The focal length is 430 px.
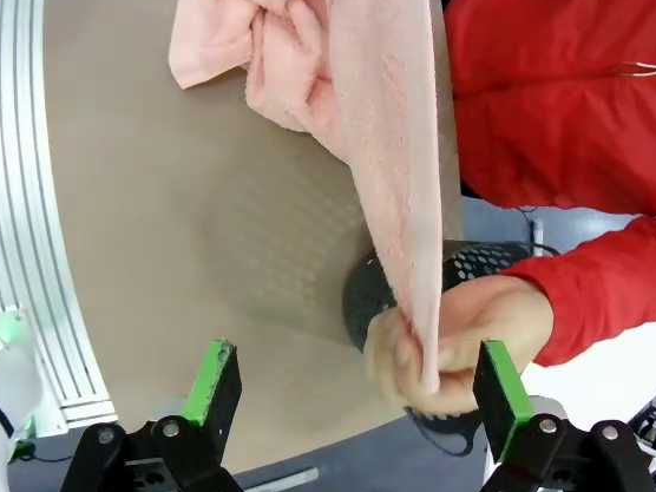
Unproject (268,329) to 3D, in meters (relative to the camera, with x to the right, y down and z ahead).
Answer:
(-0.085, 0.119, 0.594)

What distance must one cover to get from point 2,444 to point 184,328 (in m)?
0.323

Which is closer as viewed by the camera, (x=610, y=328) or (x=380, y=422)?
(x=610, y=328)

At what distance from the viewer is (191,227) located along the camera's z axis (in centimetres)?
53.1

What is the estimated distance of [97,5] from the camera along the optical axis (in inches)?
16.89

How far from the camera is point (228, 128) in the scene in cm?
52.6

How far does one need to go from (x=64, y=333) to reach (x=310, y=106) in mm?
541

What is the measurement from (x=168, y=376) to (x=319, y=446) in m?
0.283

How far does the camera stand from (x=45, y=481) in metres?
1.335

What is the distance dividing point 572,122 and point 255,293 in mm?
472

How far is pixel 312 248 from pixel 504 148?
1.045 ft

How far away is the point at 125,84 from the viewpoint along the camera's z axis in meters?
0.467

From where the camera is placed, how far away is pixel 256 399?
0.606 meters

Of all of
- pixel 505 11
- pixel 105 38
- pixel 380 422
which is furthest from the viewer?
pixel 380 422

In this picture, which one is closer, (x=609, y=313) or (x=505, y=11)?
(x=609, y=313)

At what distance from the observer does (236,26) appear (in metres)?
0.471

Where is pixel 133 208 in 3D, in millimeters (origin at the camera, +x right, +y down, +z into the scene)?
(-245, -47, 498)

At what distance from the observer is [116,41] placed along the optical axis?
0.450m

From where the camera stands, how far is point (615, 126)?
0.396 m

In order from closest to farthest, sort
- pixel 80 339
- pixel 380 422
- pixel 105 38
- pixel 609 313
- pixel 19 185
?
1. pixel 609 313
2. pixel 105 38
3. pixel 19 185
4. pixel 80 339
5. pixel 380 422

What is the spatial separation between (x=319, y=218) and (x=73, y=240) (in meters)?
0.334

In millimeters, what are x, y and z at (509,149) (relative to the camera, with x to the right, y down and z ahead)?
(264, -141, 572)

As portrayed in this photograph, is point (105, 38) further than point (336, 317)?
No
